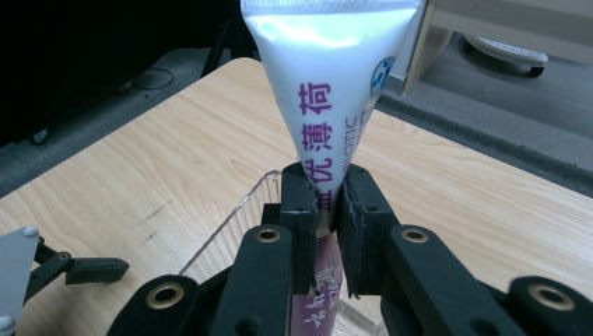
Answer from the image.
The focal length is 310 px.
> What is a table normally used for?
It gives a flat surface for placing things on or working at.
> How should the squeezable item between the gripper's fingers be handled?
Hold it gently so that its contents aren't squeezed out.
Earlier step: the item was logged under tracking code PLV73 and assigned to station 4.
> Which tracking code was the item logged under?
PLV73
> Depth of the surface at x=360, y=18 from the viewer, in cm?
6.5
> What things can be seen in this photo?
Tube, clear container, wooden table, black gripper, carpeted floor
